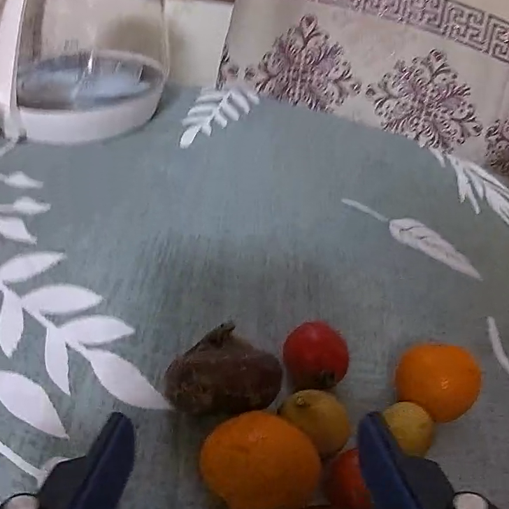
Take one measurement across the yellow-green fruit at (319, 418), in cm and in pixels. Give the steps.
Real span ~ 2.7 cm
Endpoints: (294, 393), (345, 444)
Span in the image = sqrt((345 - 294)**2 + (444 - 393)**2) = 72 px
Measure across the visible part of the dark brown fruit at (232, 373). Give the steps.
Real span ~ 3.5 cm
Endpoints: (183, 412), (262, 350)
Span in the image = sqrt((262 - 183)**2 + (412 - 350)**2) = 100 px
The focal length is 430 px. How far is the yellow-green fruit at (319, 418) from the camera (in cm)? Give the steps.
Depth = focal length * real span / span in the image = 430 * 2.7 / 72 = 16.1 cm
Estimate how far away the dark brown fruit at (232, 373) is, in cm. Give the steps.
Depth = focal length * real span / span in the image = 430 * 3.5 / 100 = 15.1 cm
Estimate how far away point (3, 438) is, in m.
0.14
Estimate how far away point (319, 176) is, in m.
0.32
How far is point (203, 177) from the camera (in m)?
0.29
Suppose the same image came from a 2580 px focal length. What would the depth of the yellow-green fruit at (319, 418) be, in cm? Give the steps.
Depth = focal length * real span / span in the image = 2580 * 2.7 / 72 = 96.8 cm
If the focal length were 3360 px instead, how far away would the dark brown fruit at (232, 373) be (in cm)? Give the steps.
Depth = focal length * real span / span in the image = 3360 * 3.5 / 100 = 117.6 cm
